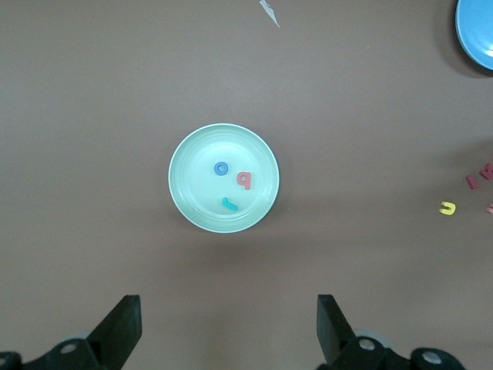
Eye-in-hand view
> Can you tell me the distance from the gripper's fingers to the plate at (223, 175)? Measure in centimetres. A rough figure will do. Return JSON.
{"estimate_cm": 40}
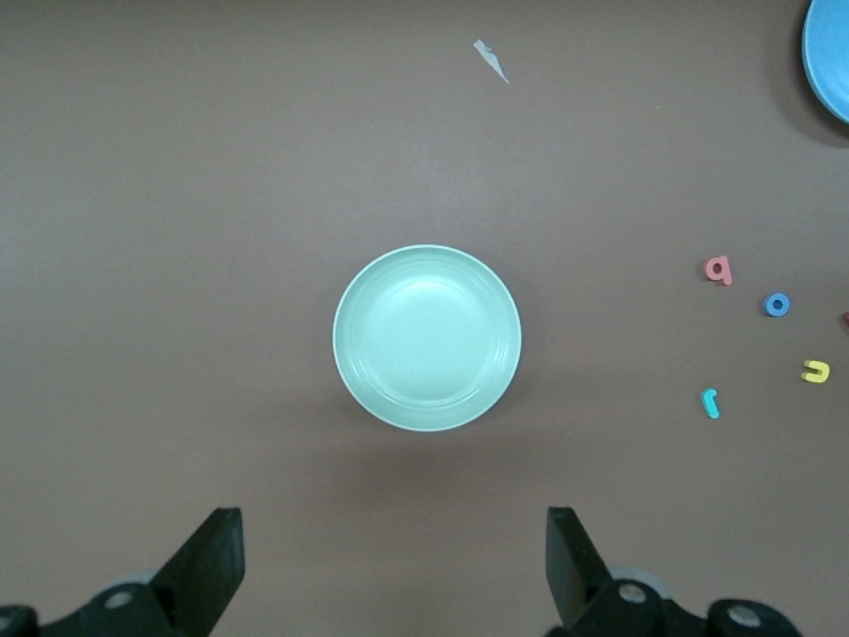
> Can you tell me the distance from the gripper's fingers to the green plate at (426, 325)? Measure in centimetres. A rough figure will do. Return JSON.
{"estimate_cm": 40}
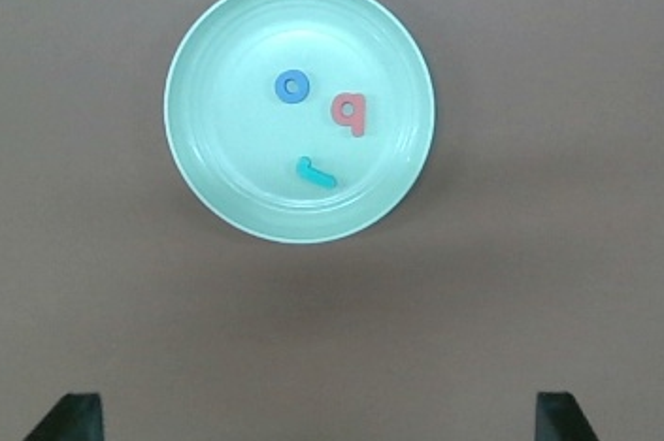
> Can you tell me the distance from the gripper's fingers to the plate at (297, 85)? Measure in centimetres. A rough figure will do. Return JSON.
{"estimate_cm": 40}
